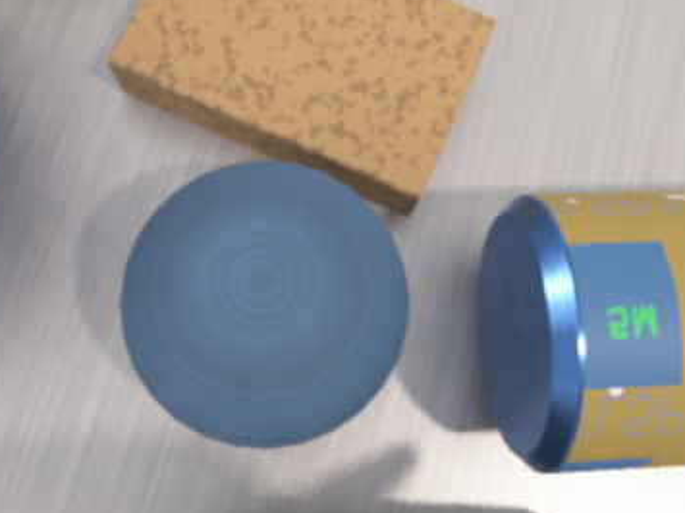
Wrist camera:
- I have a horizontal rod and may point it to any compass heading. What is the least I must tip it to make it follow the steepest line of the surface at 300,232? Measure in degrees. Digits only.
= 23
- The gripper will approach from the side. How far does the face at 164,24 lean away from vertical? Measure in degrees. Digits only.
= 90
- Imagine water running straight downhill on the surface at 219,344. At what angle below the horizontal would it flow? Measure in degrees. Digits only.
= 24
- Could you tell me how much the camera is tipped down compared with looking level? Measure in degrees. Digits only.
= 78
